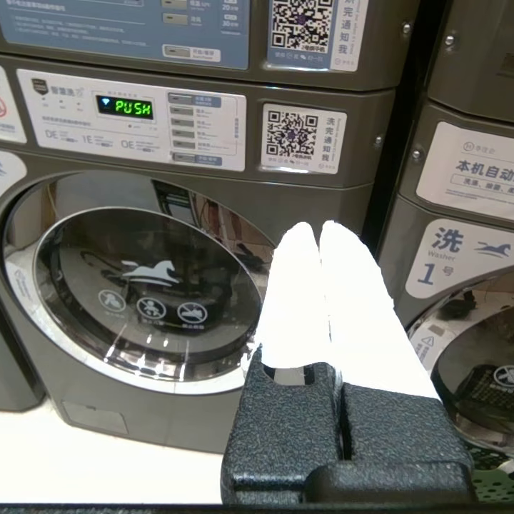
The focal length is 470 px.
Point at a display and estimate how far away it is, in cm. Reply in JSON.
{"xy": [130, 108], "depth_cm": 54.8}
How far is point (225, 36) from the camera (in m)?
0.479
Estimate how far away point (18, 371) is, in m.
1.108
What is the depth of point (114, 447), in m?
1.176
